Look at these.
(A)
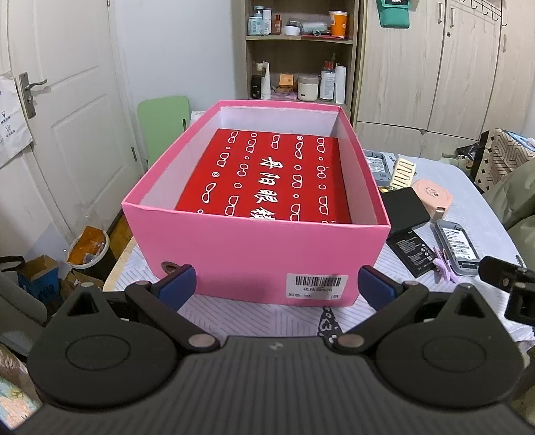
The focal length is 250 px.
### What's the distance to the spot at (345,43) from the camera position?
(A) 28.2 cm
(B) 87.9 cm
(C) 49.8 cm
B

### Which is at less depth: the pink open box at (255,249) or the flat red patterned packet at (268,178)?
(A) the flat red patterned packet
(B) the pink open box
B

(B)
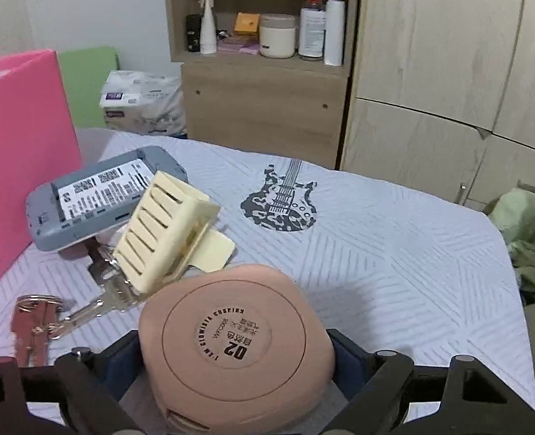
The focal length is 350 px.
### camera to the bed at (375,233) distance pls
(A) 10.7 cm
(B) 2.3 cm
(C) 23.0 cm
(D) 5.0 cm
C

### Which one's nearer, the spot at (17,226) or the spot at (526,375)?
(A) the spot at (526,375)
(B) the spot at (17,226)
A

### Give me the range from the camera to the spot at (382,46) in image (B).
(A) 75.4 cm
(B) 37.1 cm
A

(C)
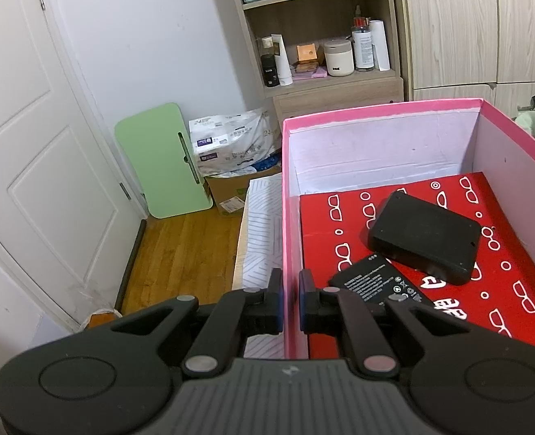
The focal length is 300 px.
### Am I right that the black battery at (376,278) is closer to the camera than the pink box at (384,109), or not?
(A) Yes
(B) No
A

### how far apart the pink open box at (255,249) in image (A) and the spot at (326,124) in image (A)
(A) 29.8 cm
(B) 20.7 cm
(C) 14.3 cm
A

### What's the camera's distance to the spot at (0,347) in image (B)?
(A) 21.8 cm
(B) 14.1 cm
B

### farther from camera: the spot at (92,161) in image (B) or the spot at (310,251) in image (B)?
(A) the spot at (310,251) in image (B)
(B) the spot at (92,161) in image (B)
B

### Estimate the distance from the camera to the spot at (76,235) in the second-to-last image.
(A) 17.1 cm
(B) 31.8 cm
A

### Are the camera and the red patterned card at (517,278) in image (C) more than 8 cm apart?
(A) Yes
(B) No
A

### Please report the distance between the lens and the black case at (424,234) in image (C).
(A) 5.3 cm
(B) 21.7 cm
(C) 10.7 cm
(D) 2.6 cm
B

